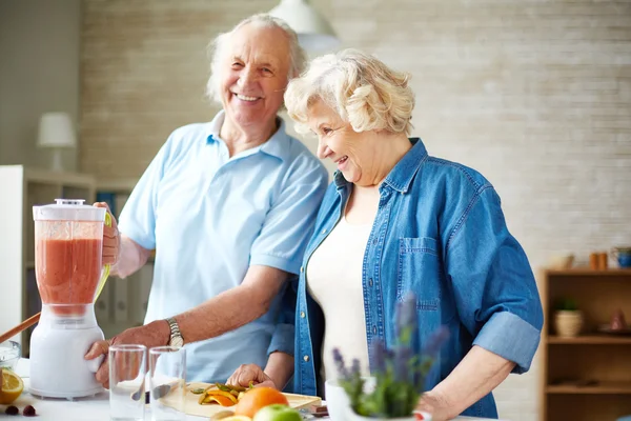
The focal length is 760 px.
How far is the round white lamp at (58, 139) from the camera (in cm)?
459.0
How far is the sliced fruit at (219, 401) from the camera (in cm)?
148.9
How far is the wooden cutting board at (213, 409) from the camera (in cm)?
148.6
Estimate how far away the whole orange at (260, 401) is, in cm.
127.7
